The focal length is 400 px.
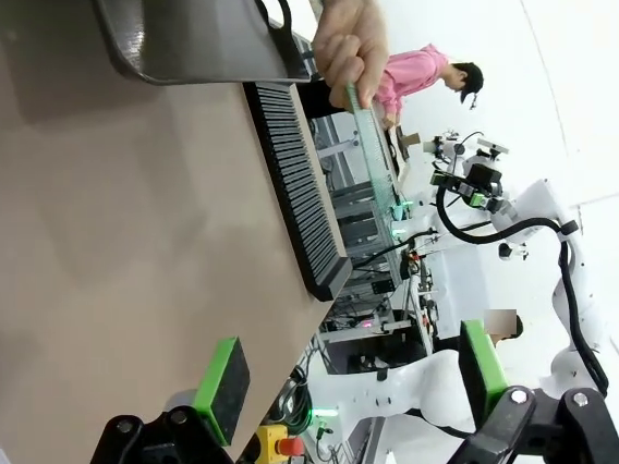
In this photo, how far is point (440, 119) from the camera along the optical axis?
4.171m

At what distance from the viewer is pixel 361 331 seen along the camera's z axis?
2.972 metres

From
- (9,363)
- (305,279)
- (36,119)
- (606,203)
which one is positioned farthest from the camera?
(606,203)

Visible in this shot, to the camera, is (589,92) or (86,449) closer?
(86,449)

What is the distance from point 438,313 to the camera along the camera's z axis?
2.675 m

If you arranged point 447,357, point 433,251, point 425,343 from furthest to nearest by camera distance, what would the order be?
1. point 433,251
2. point 425,343
3. point 447,357

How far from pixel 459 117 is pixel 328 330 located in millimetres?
2786

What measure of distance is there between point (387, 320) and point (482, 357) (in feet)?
9.655

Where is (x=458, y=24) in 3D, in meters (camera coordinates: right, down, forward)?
(1.635, -2.288, 3.725)

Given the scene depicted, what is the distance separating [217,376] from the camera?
0.386ft

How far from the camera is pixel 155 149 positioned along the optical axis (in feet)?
1.458

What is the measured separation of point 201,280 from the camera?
47.7 cm

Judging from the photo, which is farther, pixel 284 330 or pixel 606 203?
pixel 606 203

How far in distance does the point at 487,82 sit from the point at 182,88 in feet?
13.888

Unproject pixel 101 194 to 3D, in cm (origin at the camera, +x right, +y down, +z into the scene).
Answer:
(-20.7, -3.7, 35.6)

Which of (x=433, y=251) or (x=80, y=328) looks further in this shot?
(x=433, y=251)

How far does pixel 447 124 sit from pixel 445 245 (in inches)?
76.09

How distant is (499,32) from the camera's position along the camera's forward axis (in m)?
3.612

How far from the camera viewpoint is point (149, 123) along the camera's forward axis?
443 mm

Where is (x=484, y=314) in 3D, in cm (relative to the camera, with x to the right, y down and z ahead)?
(121.8, 57.7, 253.4)

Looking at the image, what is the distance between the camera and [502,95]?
151.69 inches

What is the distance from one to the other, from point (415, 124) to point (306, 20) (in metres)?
3.309

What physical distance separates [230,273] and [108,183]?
22.4 cm
